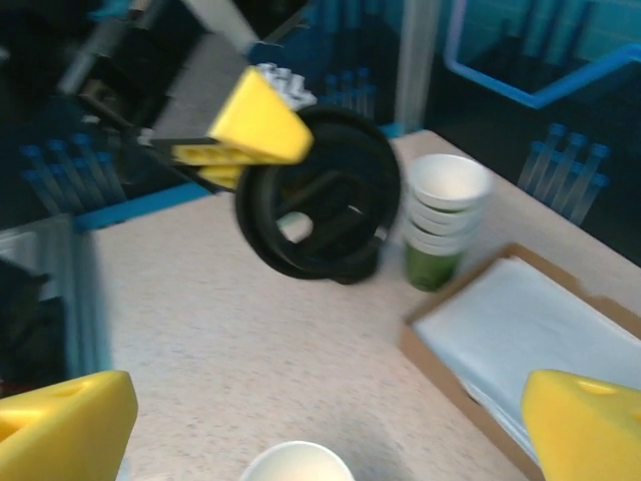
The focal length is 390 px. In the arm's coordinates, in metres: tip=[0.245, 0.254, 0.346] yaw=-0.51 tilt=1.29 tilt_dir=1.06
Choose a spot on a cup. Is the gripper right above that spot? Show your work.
Cup: at (292, 460)
Where the gripper would land: below the image
Offset right in the image ≈ -0.031 m
Offset up in the image ≈ 0.069 m
Image right, in the arm's axes = (cos(yaw), sin(yaw)) = (cos(-0.51), sin(-0.51)) = (0.873, -0.488)
Image up, in the arm's axes = (-sin(yaw), cos(yaw)) = (0.488, 0.873)
Move = offset right × image right + offset up × image up = -0.031 × (0.873, -0.488) + 0.069 × (0.488, 0.873) = (0.007, 0.075) m
Target = tip + move = (0.245, 0.254) + (0.007, 0.075) = (0.252, 0.329) m
Distance to move = √(0.007² + 0.075²) = 0.075 m
Lined up (within 0.02 m)? 0.075 ≥ 0.02, so no
